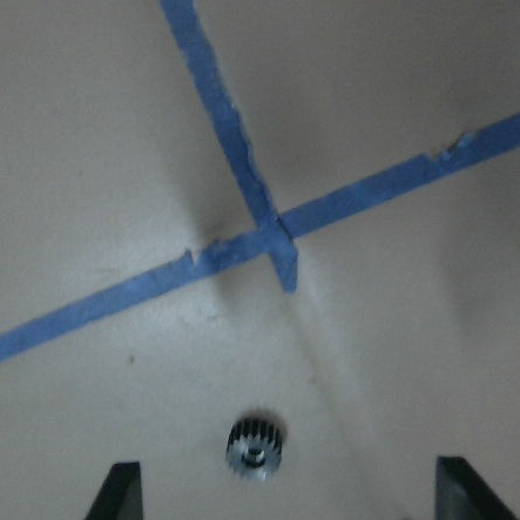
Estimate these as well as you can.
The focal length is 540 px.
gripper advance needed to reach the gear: 48 mm
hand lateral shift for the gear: left: 9 mm
